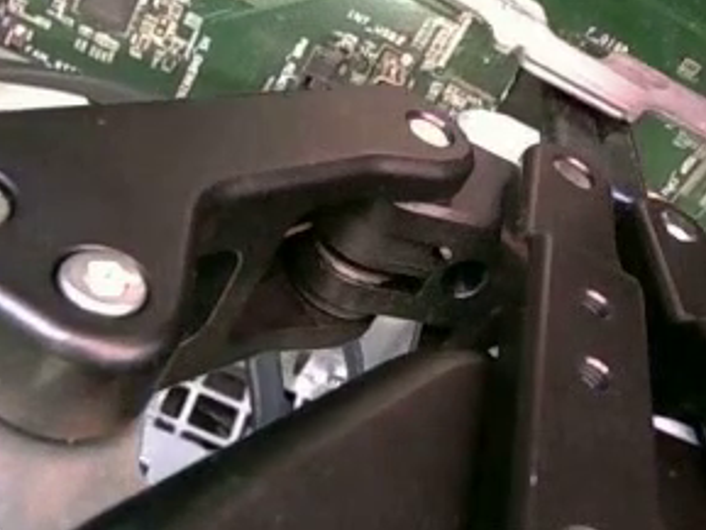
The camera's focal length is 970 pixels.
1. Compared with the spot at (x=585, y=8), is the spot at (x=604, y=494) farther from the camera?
no
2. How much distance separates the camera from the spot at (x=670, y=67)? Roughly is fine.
193 millimeters
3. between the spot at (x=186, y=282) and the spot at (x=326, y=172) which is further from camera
the spot at (x=326, y=172)
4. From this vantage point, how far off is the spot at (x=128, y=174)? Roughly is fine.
86 millimeters
